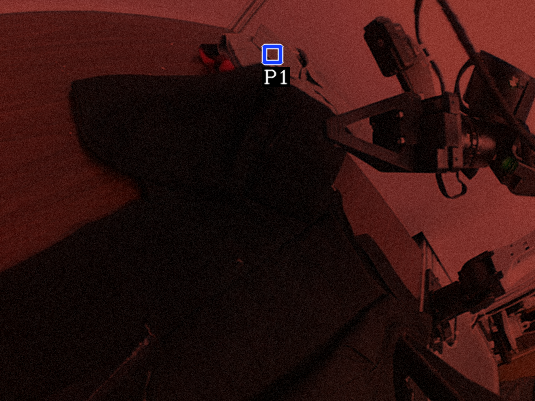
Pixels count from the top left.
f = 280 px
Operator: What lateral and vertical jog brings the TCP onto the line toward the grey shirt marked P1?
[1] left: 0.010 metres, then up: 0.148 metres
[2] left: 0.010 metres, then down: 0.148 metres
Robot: 1
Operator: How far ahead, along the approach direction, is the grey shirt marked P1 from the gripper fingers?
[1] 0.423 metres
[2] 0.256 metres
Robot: 1
